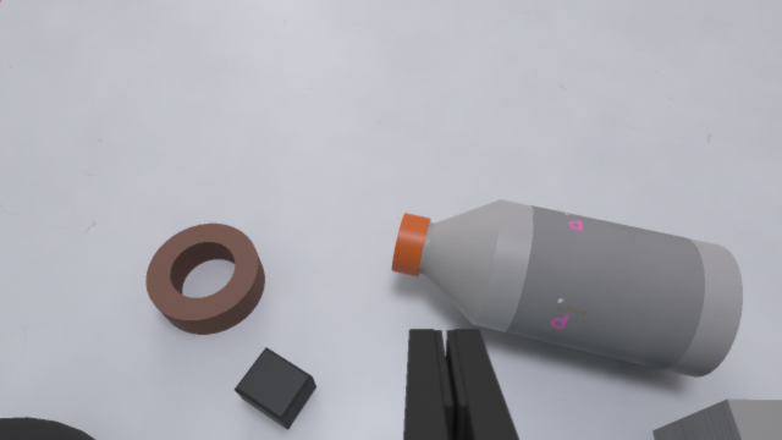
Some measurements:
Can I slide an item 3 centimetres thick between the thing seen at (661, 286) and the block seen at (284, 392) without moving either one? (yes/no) Yes
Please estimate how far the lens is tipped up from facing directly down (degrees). 34
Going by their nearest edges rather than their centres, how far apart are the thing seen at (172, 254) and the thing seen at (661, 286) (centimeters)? 7
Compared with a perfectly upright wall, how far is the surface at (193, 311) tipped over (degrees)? 90
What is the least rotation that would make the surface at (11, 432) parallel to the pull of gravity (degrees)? 65
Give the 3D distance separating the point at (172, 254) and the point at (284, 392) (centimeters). 10
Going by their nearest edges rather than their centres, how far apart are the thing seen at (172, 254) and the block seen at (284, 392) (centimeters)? 3
